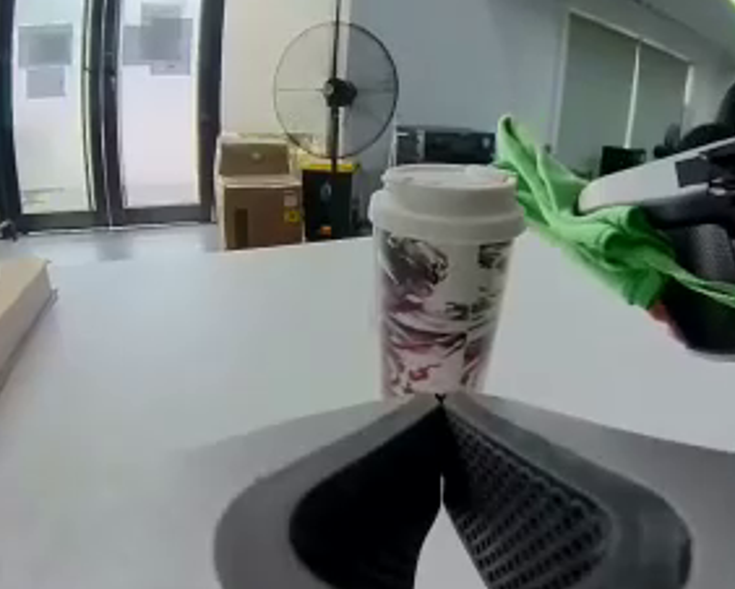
I need to know which of the point at (175, 340) and the point at (725, 129) is farther from the camera.
=> The point at (725, 129)
the point at (329, 100) vs the point at (92, 175), which is further away
=> The point at (92, 175)
Along the viewing direction, how far away is the point at (170, 235)? Roughly is fine. Don't use digits.
=> Two hundred eighty-six centimetres
Please report the distance between the lens and the point at (723, 66). Roughly is fine. Don't use digits.
=> Four hundred nine centimetres
Let me know the depth of the point at (663, 379). Roughly is fine. Don't use digits.
=> Thirty-three centimetres
How far does the point at (175, 340) sit from the point at (725, 129)? Roughly is fine. Don't use digits.
=> One hundred three centimetres
distance from the point at (723, 66) to the point at (663, 379)? Roughly is fine. Don't use digits.
=> Seven hundred fifty-seven centimetres
